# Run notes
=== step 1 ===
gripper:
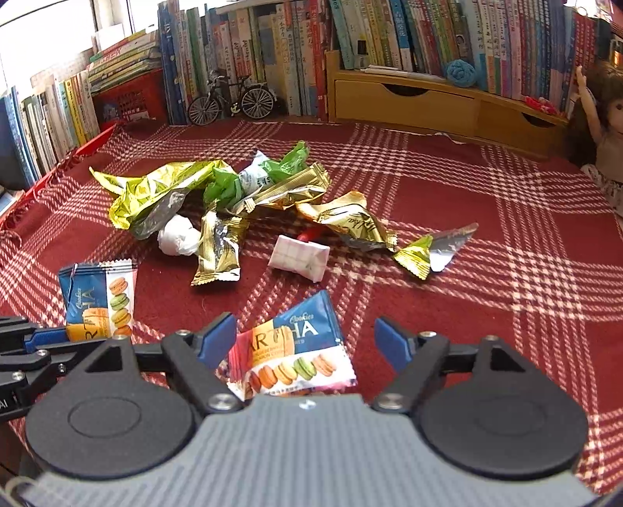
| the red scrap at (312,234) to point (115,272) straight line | 15.7 centimeters |
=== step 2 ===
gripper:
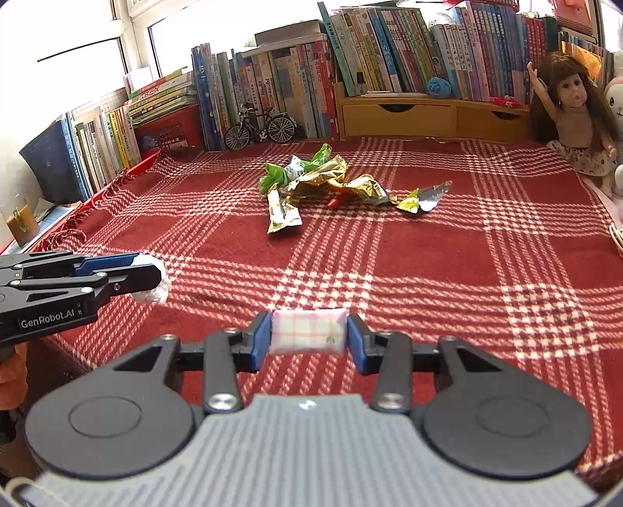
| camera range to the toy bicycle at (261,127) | 67.4 centimeters |
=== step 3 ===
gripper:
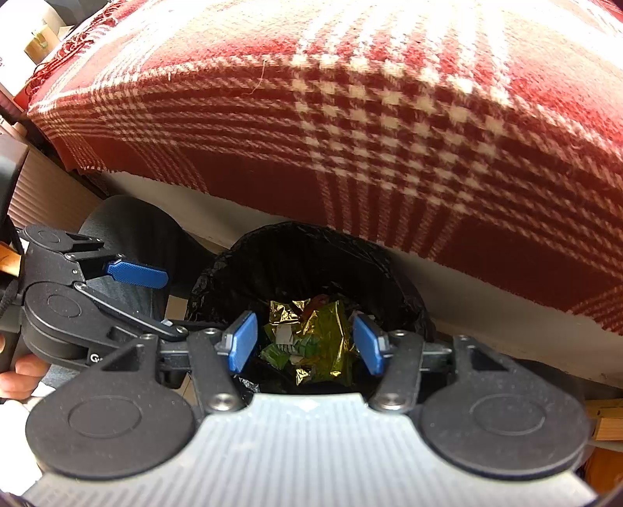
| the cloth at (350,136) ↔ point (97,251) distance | 19.5 centimeters |
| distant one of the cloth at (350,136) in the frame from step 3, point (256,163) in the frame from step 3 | Point (256,163) in the frame from step 3 |
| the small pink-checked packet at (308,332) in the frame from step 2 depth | 13.3 centimeters |
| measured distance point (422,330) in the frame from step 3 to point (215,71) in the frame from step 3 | 30.1 centimeters |
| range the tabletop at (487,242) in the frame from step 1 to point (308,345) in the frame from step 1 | 20.0 centimeters |
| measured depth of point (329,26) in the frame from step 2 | 50.5 centimeters |
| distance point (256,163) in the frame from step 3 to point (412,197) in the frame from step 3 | 10.0 centimeters |
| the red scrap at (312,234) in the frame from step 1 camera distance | 24.5 centimeters |
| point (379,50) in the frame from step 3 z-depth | 8.9 centimeters |
